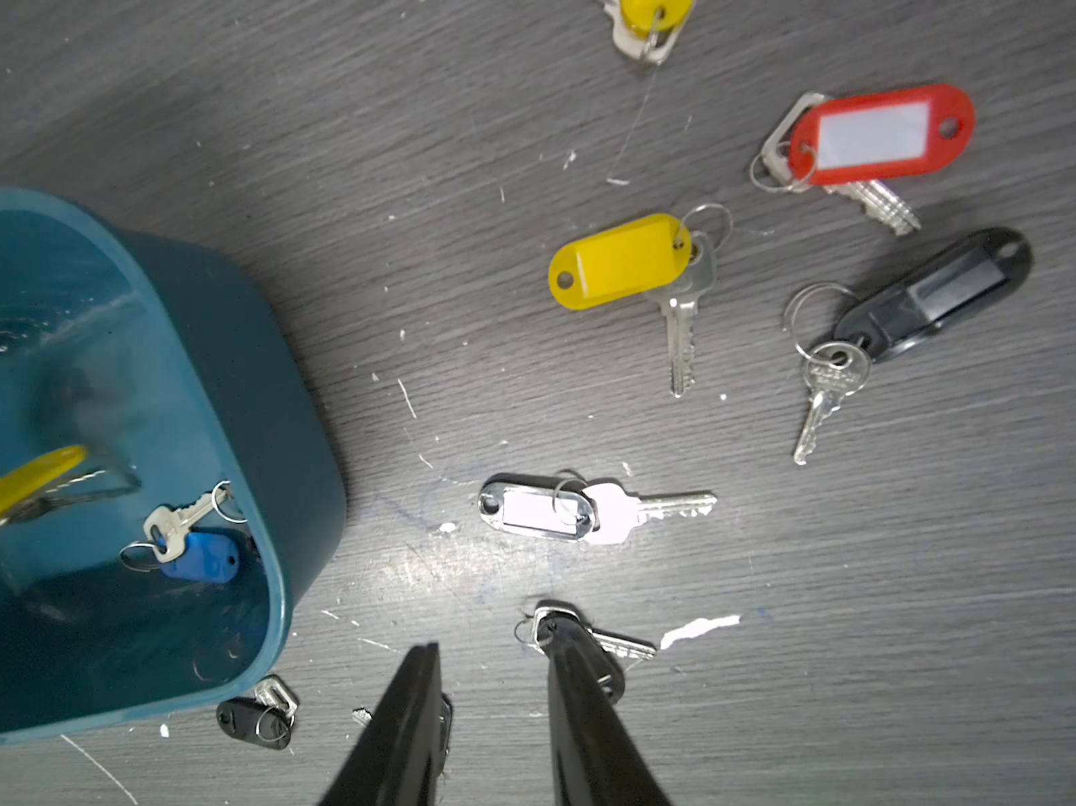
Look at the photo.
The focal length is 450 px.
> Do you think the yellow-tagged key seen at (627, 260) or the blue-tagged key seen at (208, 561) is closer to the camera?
The yellow-tagged key
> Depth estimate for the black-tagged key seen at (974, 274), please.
Roughly 12.8 cm
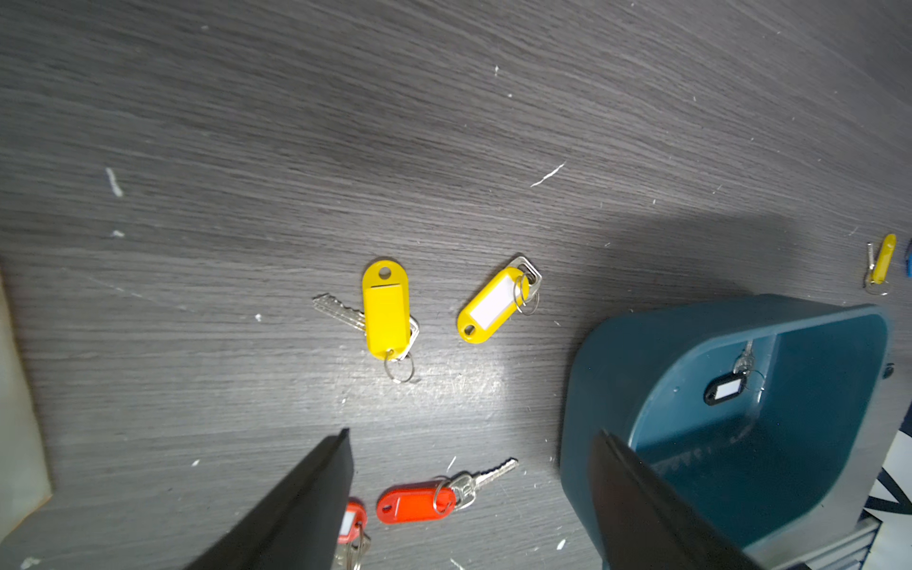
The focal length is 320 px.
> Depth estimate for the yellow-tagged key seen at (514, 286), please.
Roughly 17.8 cm
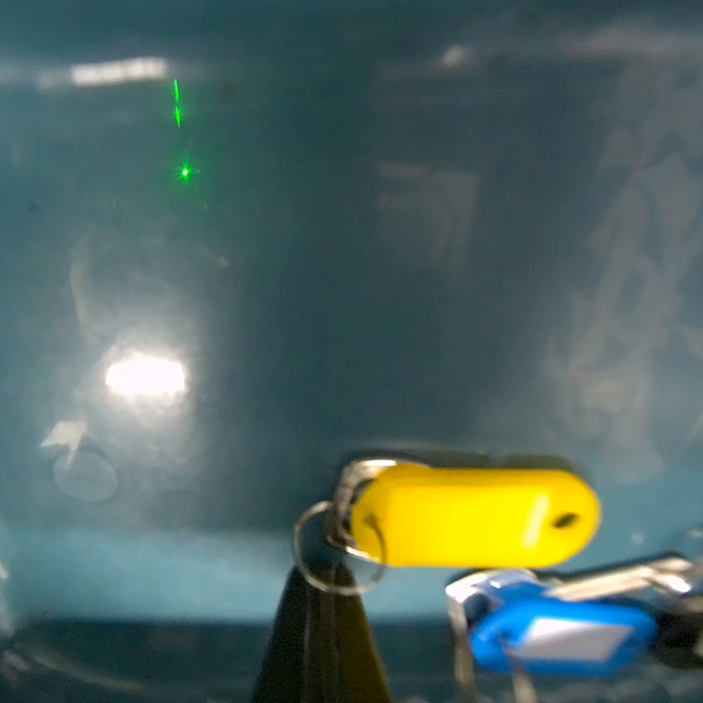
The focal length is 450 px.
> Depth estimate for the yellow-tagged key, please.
Roughly 8.8 cm
